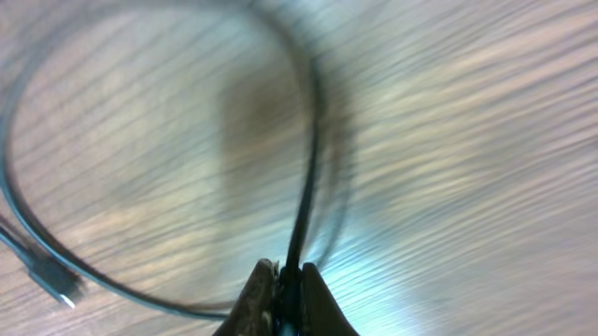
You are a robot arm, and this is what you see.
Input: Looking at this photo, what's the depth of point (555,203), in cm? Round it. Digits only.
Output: 15
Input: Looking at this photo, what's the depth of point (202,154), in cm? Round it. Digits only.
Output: 14
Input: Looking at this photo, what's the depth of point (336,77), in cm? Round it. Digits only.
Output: 13
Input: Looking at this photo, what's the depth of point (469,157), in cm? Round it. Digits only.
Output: 14
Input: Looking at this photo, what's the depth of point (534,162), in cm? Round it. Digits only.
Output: 15
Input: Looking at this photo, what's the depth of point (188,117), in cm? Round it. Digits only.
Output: 13
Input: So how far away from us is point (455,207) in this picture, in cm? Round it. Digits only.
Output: 15
